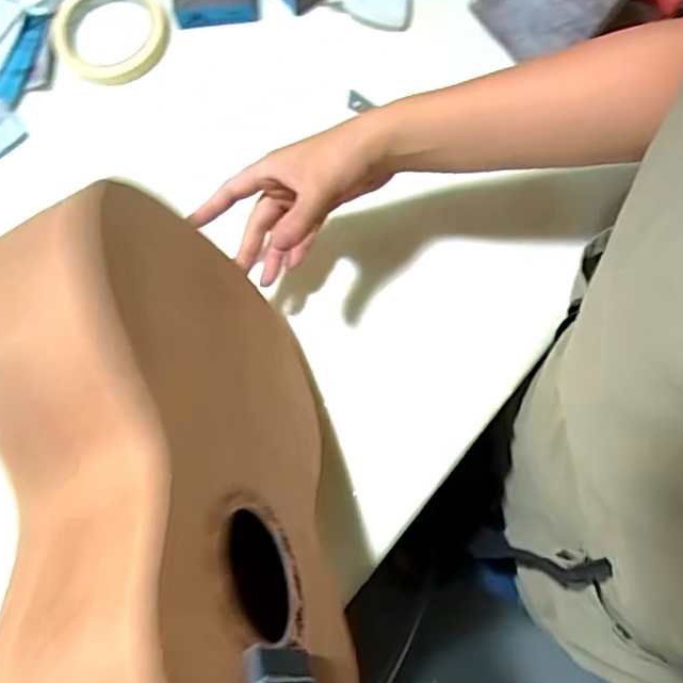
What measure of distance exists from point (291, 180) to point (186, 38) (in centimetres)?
24.9

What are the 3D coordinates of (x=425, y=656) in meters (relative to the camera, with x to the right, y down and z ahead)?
(0.151, 0.565, 1.188)

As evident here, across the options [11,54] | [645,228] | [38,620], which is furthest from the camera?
[11,54]

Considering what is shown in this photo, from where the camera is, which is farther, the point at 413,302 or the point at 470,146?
the point at 413,302

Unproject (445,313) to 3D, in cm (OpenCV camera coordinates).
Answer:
(8.6, -2.4, 52.6)

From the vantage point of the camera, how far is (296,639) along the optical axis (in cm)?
31.1

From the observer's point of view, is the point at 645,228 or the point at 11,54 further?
the point at 11,54

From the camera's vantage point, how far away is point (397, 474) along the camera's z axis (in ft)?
1.667

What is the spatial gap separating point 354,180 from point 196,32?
0.268 meters

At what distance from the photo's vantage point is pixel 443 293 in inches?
20.63

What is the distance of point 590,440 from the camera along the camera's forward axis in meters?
0.295

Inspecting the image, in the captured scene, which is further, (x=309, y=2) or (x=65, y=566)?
(x=309, y=2)

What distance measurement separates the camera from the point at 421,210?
53.6 centimetres

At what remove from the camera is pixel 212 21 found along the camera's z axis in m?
0.556

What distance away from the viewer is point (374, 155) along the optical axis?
0.410m

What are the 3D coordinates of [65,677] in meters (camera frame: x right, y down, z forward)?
(-0.095, 0.115, 0.226)

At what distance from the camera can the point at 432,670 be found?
1177 millimetres

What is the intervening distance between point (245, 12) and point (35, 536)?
18.64 inches

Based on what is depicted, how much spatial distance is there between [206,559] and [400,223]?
0.343 meters

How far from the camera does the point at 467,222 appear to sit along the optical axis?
21.04 inches

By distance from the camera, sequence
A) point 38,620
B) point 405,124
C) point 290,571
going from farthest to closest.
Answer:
point 405,124, point 290,571, point 38,620

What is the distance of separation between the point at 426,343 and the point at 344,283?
8.4 cm

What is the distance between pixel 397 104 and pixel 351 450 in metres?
0.261
